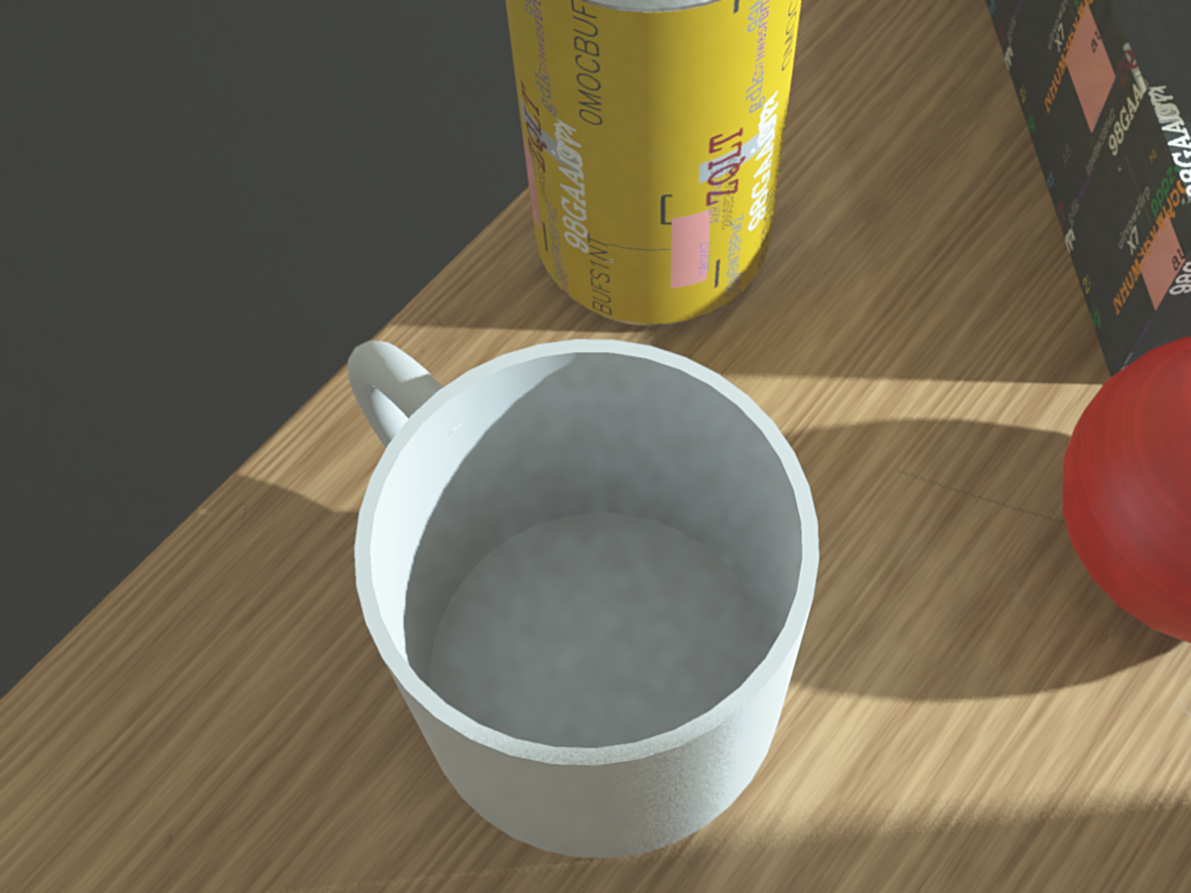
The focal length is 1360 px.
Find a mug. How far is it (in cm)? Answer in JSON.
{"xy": [585, 583], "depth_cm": 33.4}
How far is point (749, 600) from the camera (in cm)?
33.0
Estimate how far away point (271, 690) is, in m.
0.328
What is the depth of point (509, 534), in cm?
33.8
